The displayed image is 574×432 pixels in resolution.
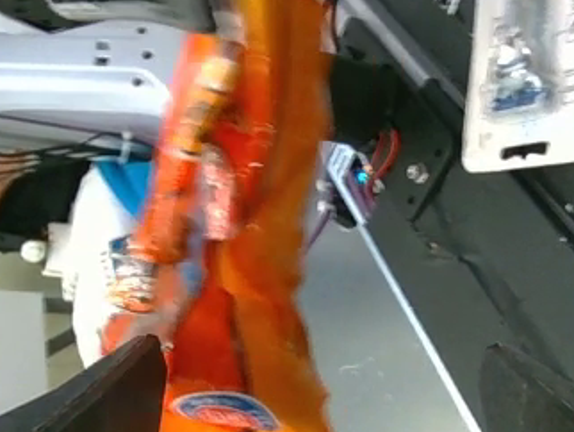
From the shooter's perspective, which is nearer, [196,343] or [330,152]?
[196,343]

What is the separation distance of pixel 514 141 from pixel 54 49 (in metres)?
0.291

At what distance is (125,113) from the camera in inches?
19.45

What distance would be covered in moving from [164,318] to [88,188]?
0.781 m

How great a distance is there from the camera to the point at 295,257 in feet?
0.489

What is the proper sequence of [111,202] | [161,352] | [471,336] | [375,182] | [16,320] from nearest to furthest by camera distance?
1. [161,352]
2. [471,336]
3. [375,182]
4. [111,202]
5. [16,320]

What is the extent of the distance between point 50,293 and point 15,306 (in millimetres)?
263

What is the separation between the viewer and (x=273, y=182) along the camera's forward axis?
5.13 inches

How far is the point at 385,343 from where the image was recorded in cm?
50.3

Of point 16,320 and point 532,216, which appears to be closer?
point 532,216

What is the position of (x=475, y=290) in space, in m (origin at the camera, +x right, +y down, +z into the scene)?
(0.116, 0.046, 0.424)

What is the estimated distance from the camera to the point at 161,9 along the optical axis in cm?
12.7

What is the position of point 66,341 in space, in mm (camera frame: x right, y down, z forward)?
(-942, 540, 3007)

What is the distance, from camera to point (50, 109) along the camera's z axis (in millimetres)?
471

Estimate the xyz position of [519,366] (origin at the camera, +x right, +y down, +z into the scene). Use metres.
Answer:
(0.040, 0.026, 0.118)

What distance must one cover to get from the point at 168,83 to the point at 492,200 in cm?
21.6

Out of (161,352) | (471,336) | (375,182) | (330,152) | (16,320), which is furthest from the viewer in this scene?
(16,320)

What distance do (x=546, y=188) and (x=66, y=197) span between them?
1210 mm

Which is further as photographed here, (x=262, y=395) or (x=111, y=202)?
(x=111, y=202)

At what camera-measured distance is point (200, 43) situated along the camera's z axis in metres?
0.117

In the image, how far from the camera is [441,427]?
0.437 metres

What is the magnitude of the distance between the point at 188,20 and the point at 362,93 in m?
0.402

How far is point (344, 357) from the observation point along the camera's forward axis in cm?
55.1
